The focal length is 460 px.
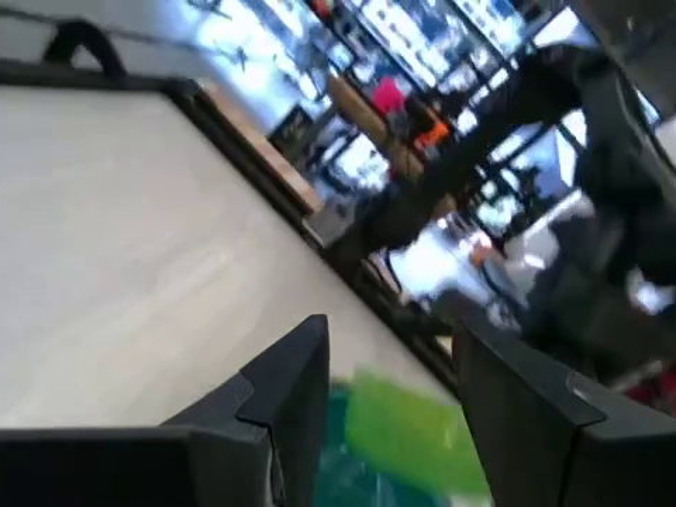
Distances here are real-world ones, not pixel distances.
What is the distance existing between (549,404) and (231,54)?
3.466 meters

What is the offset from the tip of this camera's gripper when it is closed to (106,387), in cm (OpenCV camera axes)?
(-17.3, 7.3, 20.7)

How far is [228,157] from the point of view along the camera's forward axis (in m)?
0.681

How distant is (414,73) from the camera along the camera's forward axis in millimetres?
3732

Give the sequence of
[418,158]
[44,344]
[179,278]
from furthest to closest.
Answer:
1. [418,158]
2. [179,278]
3. [44,344]

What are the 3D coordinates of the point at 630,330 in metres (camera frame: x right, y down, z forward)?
(0.211, 0.055, 0.322)

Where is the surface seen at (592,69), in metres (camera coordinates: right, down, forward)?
(0.246, -0.178, 0.433)

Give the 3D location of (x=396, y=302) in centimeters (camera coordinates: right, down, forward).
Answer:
(8.9, 7.3, 68.9)

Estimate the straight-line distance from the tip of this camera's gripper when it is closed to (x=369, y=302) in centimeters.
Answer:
56.9

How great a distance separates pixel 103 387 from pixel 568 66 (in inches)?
19.86

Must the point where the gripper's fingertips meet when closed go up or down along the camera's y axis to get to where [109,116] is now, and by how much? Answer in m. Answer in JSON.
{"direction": "up", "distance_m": 0.176}

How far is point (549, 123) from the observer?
19.96 inches

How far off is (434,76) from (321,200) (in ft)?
11.143

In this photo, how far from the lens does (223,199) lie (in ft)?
1.979

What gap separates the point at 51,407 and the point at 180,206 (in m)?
0.280

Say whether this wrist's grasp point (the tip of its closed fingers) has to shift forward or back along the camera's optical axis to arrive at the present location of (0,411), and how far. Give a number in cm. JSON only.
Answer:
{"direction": "forward", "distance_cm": 15.2}

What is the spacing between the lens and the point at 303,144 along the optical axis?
206.2 cm

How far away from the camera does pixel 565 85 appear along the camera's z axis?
1.539 ft

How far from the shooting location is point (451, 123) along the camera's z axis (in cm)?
190.7

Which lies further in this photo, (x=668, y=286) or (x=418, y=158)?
(x=418, y=158)

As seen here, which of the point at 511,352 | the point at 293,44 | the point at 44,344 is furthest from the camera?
the point at 293,44

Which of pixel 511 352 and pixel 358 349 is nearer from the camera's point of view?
pixel 511 352

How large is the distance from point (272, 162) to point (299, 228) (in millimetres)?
135

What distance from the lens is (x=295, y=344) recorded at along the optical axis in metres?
0.087

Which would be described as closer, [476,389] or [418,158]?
[476,389]

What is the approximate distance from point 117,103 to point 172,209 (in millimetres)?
166

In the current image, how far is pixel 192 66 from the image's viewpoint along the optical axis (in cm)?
249.7
